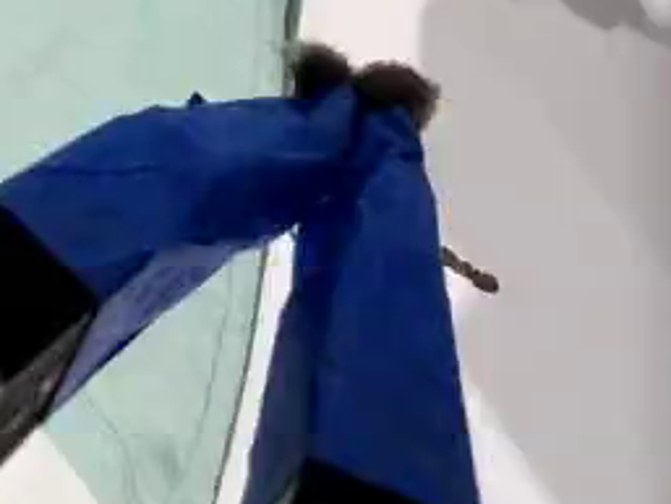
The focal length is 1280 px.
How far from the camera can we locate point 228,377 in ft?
0.884

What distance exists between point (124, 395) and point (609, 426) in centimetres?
14.3

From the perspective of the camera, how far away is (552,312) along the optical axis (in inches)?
7.87

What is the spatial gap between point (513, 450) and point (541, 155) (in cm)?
5.1

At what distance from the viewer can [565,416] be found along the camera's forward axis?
203mm

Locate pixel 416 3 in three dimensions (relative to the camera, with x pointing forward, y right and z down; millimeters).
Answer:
(207, 13, -41)

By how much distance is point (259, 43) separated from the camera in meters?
0.235

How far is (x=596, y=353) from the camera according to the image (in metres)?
0.195

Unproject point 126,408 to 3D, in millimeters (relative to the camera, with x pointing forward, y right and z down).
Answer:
(306, -50, 37)

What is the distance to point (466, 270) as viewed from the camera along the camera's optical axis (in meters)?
0.206

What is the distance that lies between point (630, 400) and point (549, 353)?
0.051 feet

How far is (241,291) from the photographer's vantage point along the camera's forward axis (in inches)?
10.15

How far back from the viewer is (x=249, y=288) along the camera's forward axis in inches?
10.08

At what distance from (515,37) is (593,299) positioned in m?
0.041

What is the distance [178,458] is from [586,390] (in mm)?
121

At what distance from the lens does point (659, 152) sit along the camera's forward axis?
17.8 cm

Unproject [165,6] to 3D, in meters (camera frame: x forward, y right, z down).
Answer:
(0.256, -0.034, -0.050)
